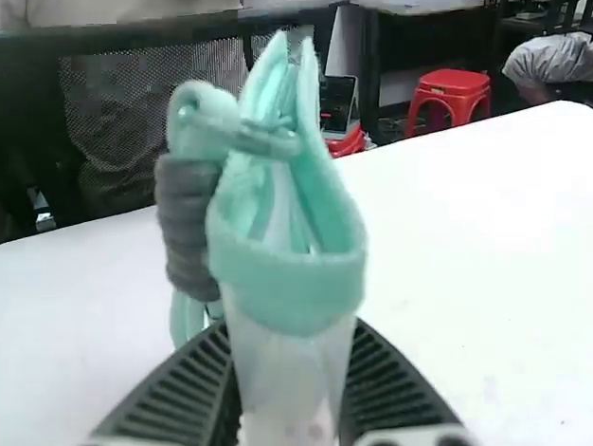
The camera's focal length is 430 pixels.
How far does the spot at pixel (52, 351) lie from the point of view of this shot?
[1] 142 mm [2] 938 mm [3] 500 mm [4] 266 mm
=> 4
Pick the farther one: the spot at pixel (584, 201) or the spot at pixel (479, 407).
[1] the spot at pixel (584, 201) [2] the spot at pixel (479, 407)
=> 1
Give me the range from the camera to the spot at pixel (373, 389).
[1] 187 mm [2] 76 mm [3] 119 mm [4] 49 mm
=> 3
How far is it from the spot at pixel (33, 374) over to the spot at pixel (479, 407)?
[1] 102 mm [2] 256 mm [3] 64 mm [4] 162 mm
=> 2
What is the depth value of the spot at pixel (425, 353)?
[1] 139 mm [2] 263 mm
=> 2
Could you tell me how far apart the spot at pixel (52, 351) and the spot at pixel (538, 299) really are?
[1] 315 mm [2] 559 mm [3] 177 mm [4] 100 mm
=> 1
what is distance of the spot at pixel (538, 299) to the camera
[1] 293 mm [2] 194 mm
=> 1
What's the z-distance of the spot at pixel (33, 374) from the camera?
[1] 398 mm [2] 256 mm [3] 620 mm
=> 2
